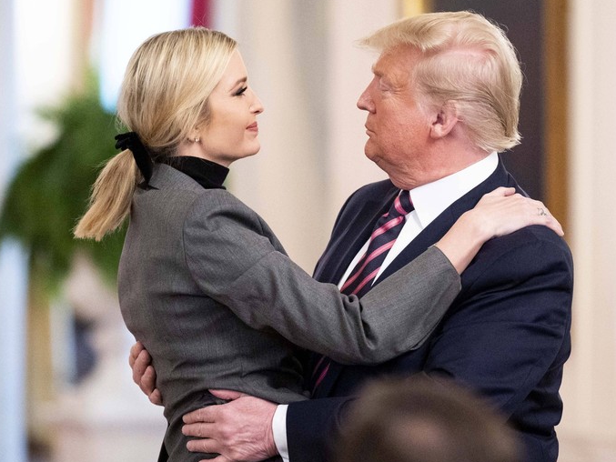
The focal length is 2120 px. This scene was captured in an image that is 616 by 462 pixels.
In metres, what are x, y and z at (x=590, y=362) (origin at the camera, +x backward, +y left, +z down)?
(-11.35, -1.51, 0.70)

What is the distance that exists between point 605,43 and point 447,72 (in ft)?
21.6

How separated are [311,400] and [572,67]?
7.11 m

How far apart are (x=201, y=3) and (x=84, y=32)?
5.15 ft

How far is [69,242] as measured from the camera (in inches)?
494

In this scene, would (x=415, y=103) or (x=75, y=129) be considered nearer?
(x=415, y=103)

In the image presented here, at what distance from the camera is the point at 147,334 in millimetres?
4578

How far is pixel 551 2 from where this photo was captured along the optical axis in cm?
1132

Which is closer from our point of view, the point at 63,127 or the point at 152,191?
the point at 152,191

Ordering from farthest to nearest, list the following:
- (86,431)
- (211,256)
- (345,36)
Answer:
1. (86,431)
2. (345,36)
3. (211,256)

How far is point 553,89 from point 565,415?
1.75m

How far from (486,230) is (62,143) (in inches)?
336

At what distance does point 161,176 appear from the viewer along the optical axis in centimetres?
457

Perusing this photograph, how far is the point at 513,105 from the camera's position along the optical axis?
16.0 feet

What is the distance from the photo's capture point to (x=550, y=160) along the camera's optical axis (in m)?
11.4

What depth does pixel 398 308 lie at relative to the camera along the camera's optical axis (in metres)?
4.23

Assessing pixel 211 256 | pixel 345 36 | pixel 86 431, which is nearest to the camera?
pixel 211 256

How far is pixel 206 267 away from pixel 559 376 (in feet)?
3.08

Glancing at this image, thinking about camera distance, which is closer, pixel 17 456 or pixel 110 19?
pixel 17 456

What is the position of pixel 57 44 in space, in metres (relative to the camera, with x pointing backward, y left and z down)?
(-16.10, 1.89, -1.42)

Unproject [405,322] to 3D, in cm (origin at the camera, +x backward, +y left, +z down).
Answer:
(-424, -19, 18)

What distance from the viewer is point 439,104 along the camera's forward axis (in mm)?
4860

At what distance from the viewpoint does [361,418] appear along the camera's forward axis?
241 cm
